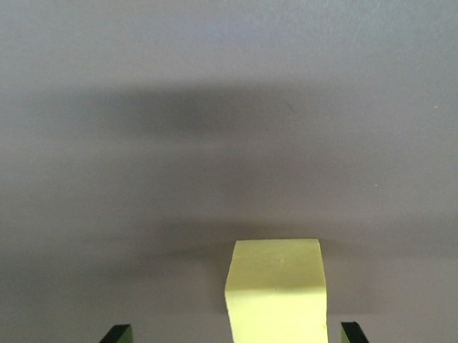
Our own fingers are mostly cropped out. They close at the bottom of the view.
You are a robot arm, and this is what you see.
Please report the left/right offset of the yellow block from the gripper. (Unit: millimetres) 20 mm right
What's the camera's distance to the yellow block? (Unit: millimetres) About 218 mm
